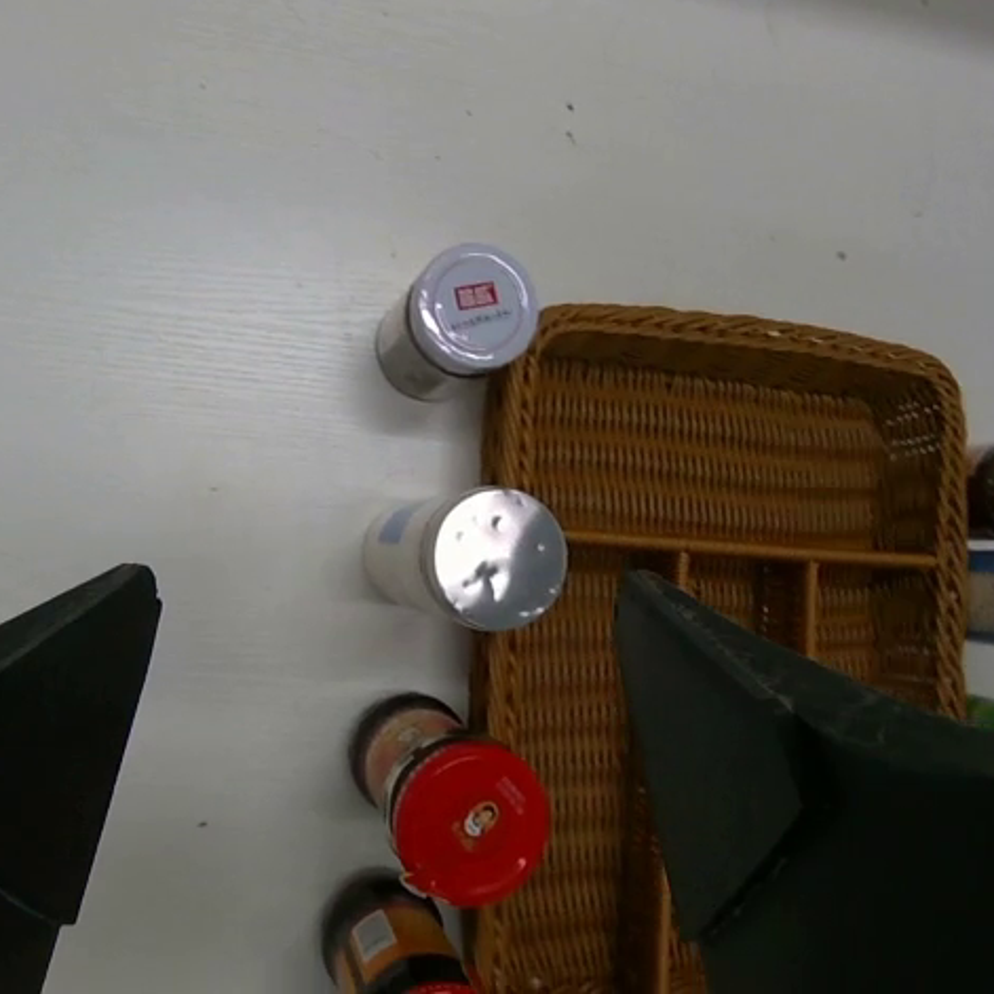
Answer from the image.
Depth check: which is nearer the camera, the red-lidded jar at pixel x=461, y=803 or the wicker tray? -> Looks like the red-lidded jar.
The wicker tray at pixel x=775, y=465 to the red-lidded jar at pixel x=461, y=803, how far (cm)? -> Somewhere around 32.0 cm.
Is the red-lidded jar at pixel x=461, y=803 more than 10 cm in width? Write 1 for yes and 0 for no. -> 0
